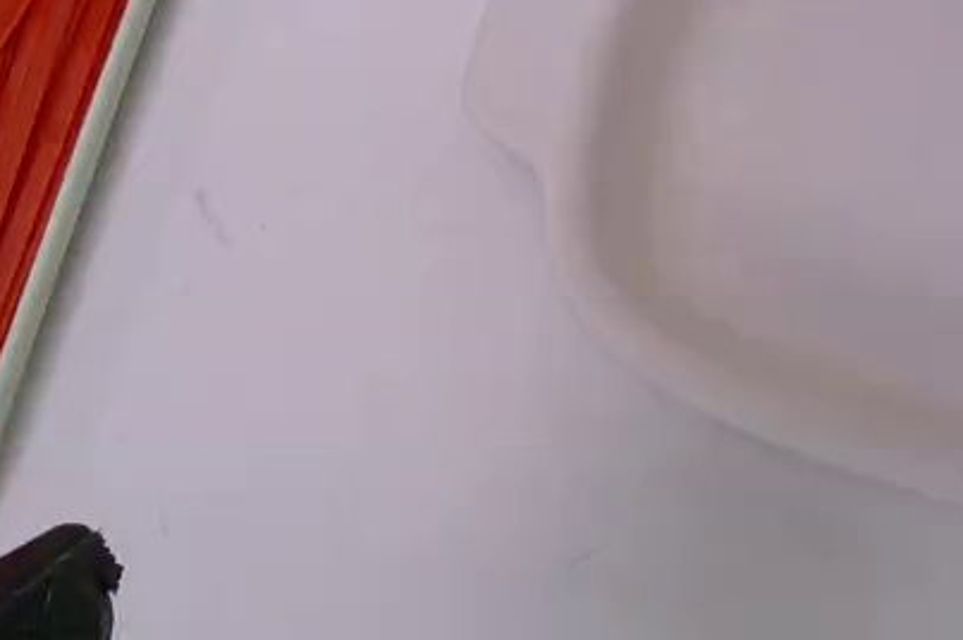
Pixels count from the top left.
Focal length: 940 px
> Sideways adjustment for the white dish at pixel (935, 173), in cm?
The arm's lateral step to align the jaws with the white dish at pixel (935, 173) is 9.2 centimetres to the right.
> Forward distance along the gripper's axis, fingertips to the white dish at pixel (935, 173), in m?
Projected onto the approach axis, the distance from the fingertips to the white dish at pixel (935, 173) comes to 0.143 metres.
